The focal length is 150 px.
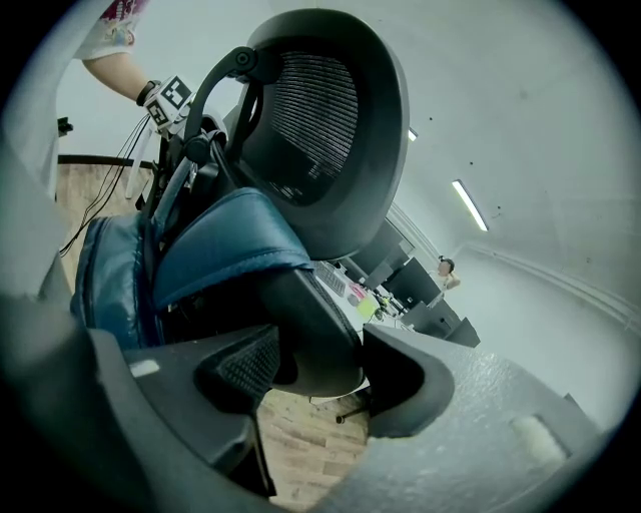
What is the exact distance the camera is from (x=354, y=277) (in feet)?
3.475

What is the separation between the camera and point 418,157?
248.4 centimetres

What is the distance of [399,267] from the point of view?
1277 millimetres

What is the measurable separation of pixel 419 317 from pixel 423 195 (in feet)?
9.392

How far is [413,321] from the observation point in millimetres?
1080

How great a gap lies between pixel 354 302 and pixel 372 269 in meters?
0.225

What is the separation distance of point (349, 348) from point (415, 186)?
3.671 m

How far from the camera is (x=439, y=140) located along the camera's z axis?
184.6 centimetres

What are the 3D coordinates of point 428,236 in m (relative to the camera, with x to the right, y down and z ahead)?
(2.461, -0.375, 3.053)

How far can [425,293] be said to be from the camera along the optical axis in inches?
48.64

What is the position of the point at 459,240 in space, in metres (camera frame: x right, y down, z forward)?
(3.341, -0.298, 2.912)

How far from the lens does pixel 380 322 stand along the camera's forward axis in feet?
2.639

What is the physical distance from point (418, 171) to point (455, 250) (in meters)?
2.116

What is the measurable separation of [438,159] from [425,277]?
2.590 m

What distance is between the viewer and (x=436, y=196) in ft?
8.950

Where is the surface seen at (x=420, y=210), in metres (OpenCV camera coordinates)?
(2.191, -0.939, 2.943)

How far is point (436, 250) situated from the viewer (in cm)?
310.5

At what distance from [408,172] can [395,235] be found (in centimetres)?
286.8
